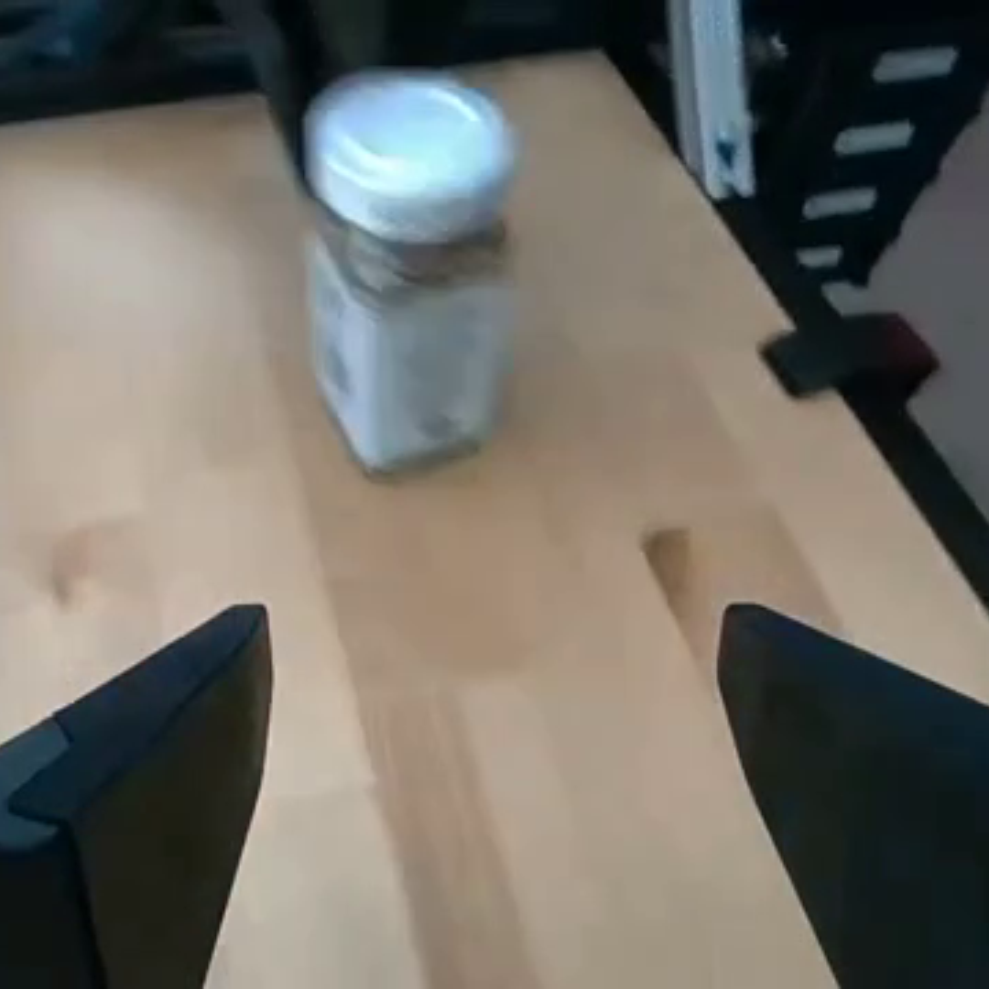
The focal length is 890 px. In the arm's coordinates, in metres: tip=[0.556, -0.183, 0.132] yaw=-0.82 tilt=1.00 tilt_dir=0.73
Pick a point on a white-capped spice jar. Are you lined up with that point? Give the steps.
White-capped spice jar: at (405, 276)
Where the gripper would land if lowered straight down: (435, 908)
Offset right in the picture ≈ -0.011 m
Offset up in the picture ≈ 0.122 m
Picture right, in the arm's axes = (cos(yaw), sin(yaw)) = (cos(-0.82), sin(-0.82)) = (0.682, -0.731)
Picture up, in the arm's axes = (-sin(yaw), cos(yaw)) = (0.731, 0.682)
Move = offset right × picture right + offset up × picture up = -0.011 × (0.682, -0.731) + 0.122 × (0.731, 0.682) = (0.082, 0.091) m
Goal = tip + move = (0.556, -0.183) + (0.082, 0.091) = (0.638, -0.092) m
Length of the move = √(0.082² + 0.091²) = 0.122 m
Lined up (within 0.02 m)? 0.122 ≥ 0.02, so no
